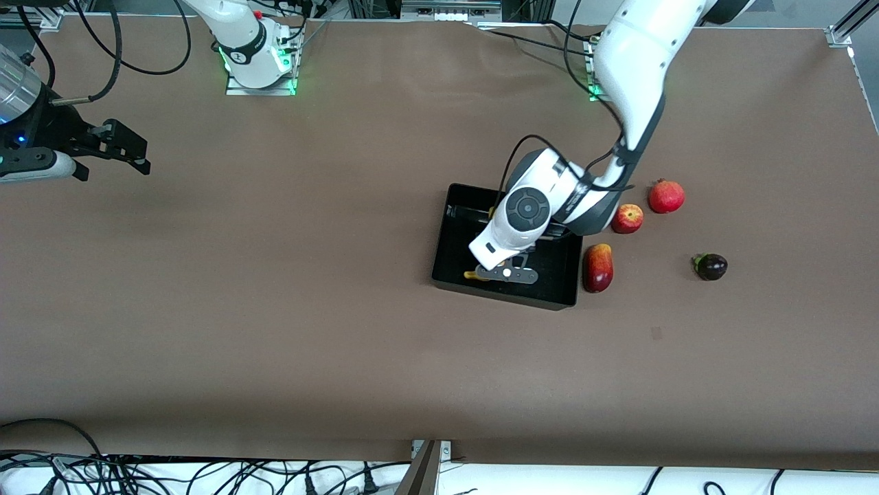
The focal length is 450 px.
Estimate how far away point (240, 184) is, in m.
1.170
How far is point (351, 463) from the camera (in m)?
0.962
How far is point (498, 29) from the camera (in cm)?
131.2
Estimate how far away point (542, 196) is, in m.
0.701
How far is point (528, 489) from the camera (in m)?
0.944
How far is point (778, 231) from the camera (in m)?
1.127
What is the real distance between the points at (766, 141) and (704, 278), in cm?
45.6
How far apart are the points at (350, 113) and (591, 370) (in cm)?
90.7
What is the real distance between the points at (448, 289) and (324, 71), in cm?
72.5
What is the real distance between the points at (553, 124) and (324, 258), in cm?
71.1
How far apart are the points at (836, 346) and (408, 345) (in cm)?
99.1
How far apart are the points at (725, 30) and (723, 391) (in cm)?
103.7
